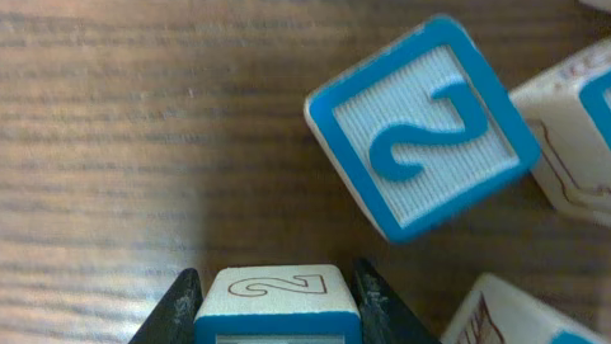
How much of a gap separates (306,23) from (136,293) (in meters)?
0.082

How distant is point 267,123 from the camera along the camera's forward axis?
0.103 metres

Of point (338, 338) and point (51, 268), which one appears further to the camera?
point (51, 268)

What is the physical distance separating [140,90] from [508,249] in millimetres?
99

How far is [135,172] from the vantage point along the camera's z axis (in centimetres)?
10.3

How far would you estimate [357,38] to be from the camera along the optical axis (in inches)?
4.01

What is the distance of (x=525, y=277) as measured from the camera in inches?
4.13

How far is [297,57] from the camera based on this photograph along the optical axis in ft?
0.334

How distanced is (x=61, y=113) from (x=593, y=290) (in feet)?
0.454

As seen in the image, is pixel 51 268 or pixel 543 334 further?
pixel 51 268

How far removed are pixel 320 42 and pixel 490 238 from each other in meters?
0.063

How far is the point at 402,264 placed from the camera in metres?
0.105

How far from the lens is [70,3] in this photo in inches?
3.97

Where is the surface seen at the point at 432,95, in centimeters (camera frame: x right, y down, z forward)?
(2.1, -1.3, 7.0)

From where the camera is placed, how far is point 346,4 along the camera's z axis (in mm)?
101

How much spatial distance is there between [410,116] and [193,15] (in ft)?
0.207

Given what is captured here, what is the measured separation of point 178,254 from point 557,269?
0.092 metres

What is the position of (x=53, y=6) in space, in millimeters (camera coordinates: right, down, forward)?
(-67, -44, 101)

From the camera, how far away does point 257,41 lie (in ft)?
0.334

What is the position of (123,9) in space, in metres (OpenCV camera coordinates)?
(-0.047, -0.042, 0.101)

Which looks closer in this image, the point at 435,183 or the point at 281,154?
the point at 435,183
